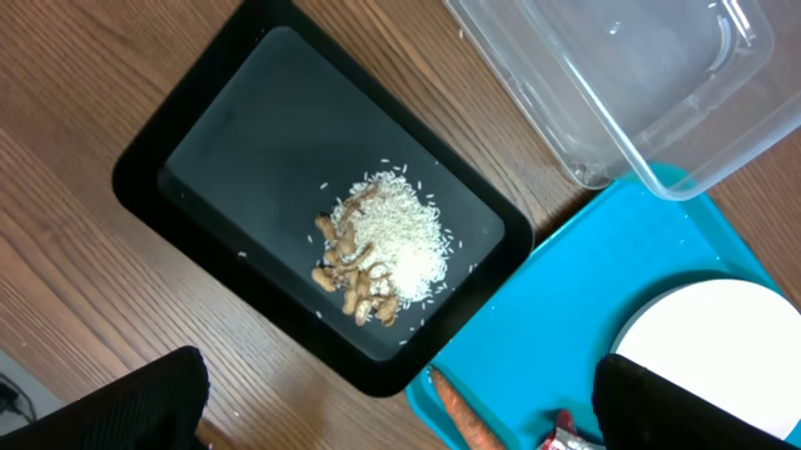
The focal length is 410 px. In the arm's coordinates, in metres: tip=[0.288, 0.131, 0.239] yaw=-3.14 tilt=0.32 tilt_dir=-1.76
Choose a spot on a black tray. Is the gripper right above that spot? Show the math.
Black tray: at (257, 135)
Where the gripper would land: (382, 226)
Gap right in the image: about -0.100 m
Gap up in the image: about 0.070 m
Image right, in the arm's axes = (cos(yaw), sin(yaw)) = (cos(-3.14), sin(-3.14)) = (-1.000, -0.002)
Image up, in the arm's axes = (-sin(yaw), cos(yaw)) = (0.002, -1.000)
Move = gap right * image right + gap up * image up = -0.100 * (-1.000, -0.002) + 0.070 * (0.002, -1.000) = (0.100, -0.070) m
Goal = tip + move = (0.288, 0.131) + (0.100, -0.070) = (0.388, 0.061) m
Distance to move = sqrt(0.100^2 + (-0.070)^2) = 0.122 m
Lined up (within 0.02 m)? 0.122 >= 0.02, so no
